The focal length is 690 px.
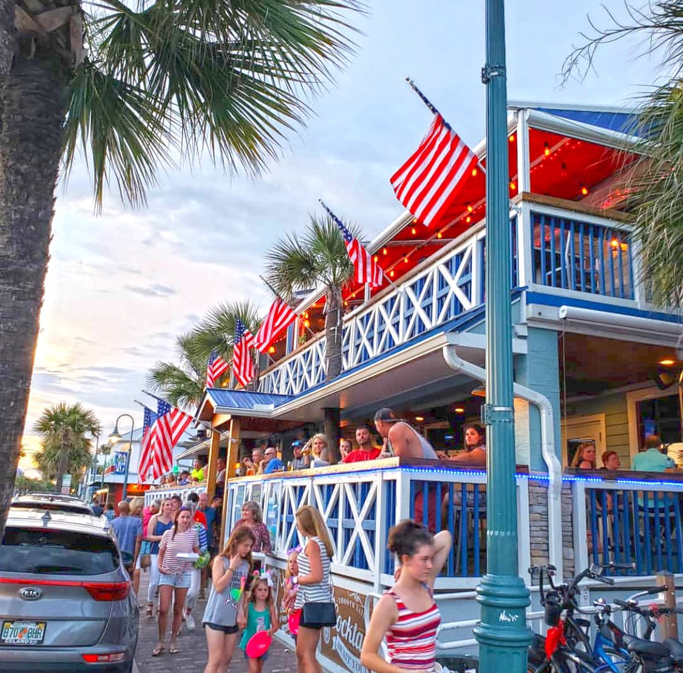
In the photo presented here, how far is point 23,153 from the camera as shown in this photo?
474 centimetres

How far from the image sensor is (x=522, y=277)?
329 inches

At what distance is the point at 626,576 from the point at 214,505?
9.67 metres

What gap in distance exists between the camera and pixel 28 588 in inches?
235

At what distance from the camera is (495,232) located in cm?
482

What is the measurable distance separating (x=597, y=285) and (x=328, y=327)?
613 cm

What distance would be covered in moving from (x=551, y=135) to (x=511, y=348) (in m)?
7.22

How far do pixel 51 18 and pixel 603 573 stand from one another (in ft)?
23.2

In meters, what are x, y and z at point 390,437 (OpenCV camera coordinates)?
(0.49, 1.02, 6.96)

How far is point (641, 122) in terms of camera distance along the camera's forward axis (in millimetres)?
5734

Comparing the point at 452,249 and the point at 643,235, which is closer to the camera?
the point at 643,235

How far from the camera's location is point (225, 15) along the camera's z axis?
18.5 feet

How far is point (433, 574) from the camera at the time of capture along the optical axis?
13.0 ft

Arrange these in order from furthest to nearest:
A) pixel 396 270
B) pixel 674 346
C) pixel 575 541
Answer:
pixel 396 270, pixel 674 346, pixel 575 541

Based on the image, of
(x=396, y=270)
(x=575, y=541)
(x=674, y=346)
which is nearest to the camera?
(x=575, y=541)

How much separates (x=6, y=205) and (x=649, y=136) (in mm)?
5331

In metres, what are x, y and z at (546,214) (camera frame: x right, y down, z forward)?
(2.59, -1.54, 8.71)

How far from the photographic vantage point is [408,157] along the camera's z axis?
991 cm

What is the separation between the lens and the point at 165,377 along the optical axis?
2948 centimetres

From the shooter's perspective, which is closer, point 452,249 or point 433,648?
point 433,648

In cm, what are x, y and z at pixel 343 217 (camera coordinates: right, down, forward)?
(5, -256, 1487)

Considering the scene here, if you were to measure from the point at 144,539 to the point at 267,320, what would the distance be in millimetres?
5889

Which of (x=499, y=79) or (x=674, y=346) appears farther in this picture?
(x=674, y=346)
